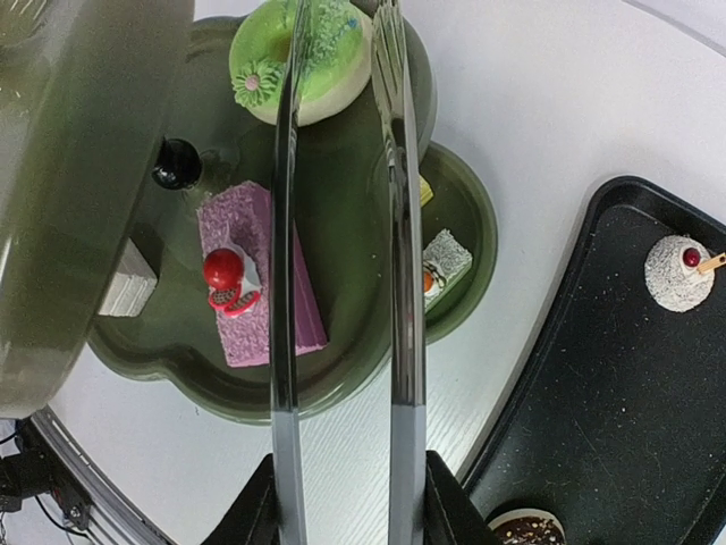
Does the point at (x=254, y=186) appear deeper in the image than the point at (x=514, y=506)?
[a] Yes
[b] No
b
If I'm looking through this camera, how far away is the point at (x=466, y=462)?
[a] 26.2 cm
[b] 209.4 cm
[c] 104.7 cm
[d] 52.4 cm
a
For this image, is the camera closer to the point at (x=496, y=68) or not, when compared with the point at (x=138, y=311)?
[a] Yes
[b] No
b
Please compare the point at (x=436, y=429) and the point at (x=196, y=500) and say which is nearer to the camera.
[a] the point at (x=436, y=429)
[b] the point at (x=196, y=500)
a
